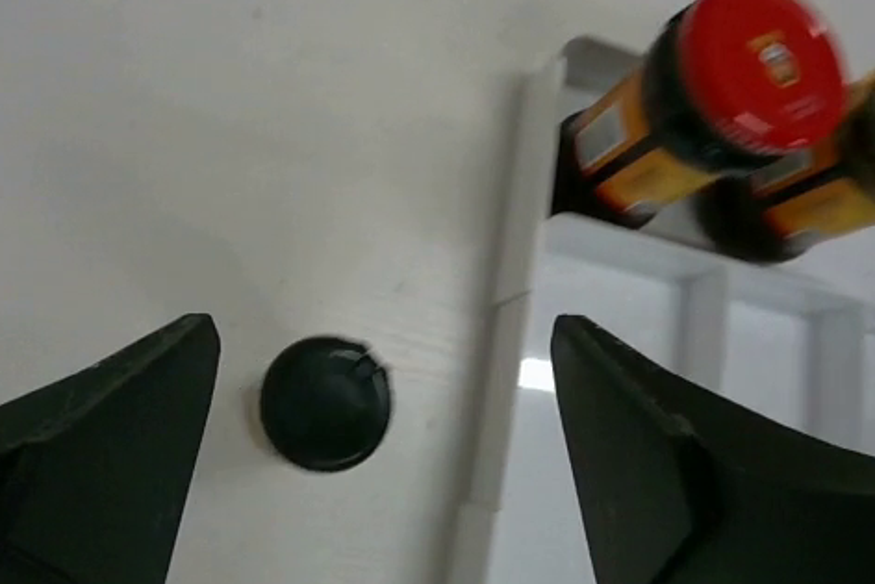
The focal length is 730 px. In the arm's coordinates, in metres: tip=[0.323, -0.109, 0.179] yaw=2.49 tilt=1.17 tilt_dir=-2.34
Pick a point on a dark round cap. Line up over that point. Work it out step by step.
Dark round cap: pixel (327, 390)
Going straight down, the gripper lands at: (325, 370)
Error right in the picture ~ 0.001 m
Error up in the picture ~ -0.007 m
Picture right, in the arm's axes = (cos(yaw), sin(yaw)) = (cos(2.49), sin(2.49)) = (-0.795, 0.606)
Picture up, in the arm's axes = (-sin(yaw), cos(yaw)) = (-0.606, -0.795)
Move = error right * picture right + error up * picture up = 0.001 * (-0.795, 0.606) + (-0.007) * (-0.606, -0.795) = (0.003, 0.006) m
New position = tip + move = (0.323, -0.109) + (0.003, 0.006) = (0.326, -0.103) m
Length of the move = sqrt(0.003**2 + 0.006**2) = 0.007 m
Lined up before moving (within 0.02 m)? 0.007 < 0.02, so yes
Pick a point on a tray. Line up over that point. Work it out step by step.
Tray: pixel (861, 343)
Going straight down, the gripper lands at: (325, 370)
Error right in the picture ~ 0.282 m
Error up in the picture ~ 0.028 m
Picture right, in the arm's axes = (cos(yaw), sin(yaw)) = (cos(2.49), sin(2.49)) = (-0.795, 0.606)
Picture up, in the arm's axes = (-sin(yaw), cos(yaw)) = (-0.606, -0.795)
Move = error right * picture right + error up * picture up = 0.282 * (-0.795, 0.606) + 0.028 * (-0.606, -0.795) = (-0.241, 0.149) m
New position = tip + move = (0.323, -0.109) + (-0.241, 0.149) = (0.082, 0.040) m
Length of the move = sqrt((-0.241)**2 + 0.149**2) = 0.283 m
Lined up before moving (within 0.02 m)? 0.283 >= 0.02, so no
